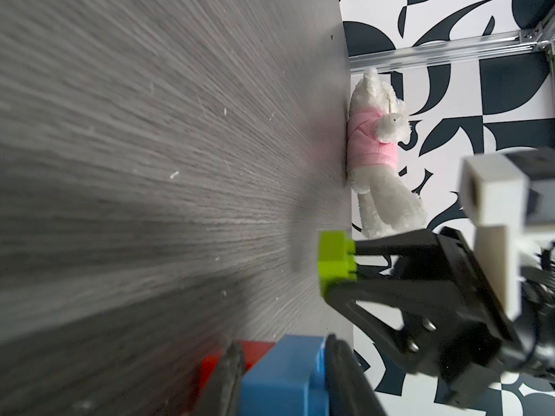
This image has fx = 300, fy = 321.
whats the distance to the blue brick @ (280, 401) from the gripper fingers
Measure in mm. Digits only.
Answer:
18
